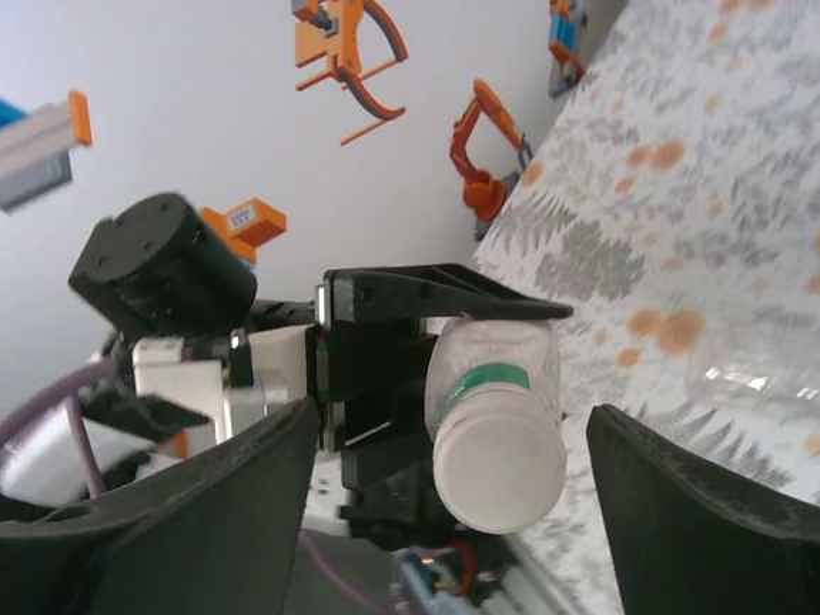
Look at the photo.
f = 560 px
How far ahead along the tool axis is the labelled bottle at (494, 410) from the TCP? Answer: 0.9cm.
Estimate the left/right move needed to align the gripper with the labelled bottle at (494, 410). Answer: Right 1.2cm.
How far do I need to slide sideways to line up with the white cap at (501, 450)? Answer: Right 1.4cm.
